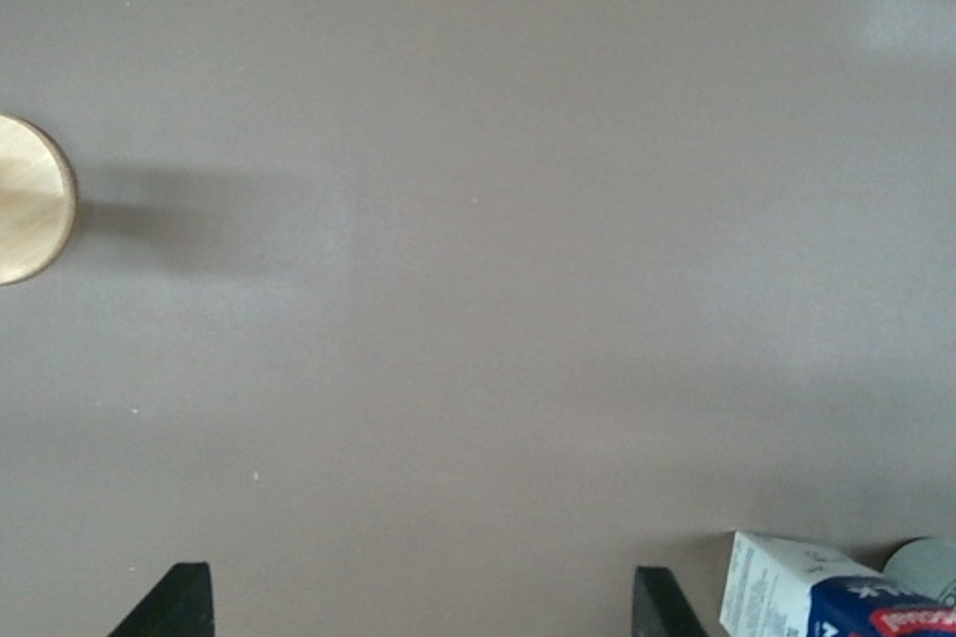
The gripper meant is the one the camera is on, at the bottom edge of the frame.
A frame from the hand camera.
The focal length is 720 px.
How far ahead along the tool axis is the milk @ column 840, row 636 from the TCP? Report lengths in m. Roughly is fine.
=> approx. 0.22 meters
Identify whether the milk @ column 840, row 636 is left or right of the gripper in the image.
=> right
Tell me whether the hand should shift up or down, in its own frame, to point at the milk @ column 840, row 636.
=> down
